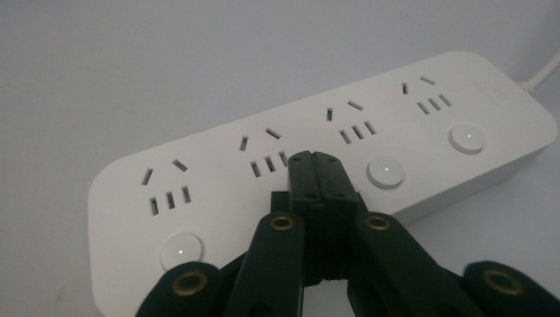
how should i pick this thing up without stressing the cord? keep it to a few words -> grip the body, not the cord
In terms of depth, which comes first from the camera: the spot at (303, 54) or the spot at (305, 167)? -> the spot at (305, 167)
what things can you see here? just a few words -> a white power strip and a black gripper
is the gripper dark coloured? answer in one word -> yes
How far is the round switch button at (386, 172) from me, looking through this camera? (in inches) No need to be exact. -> 5 inches
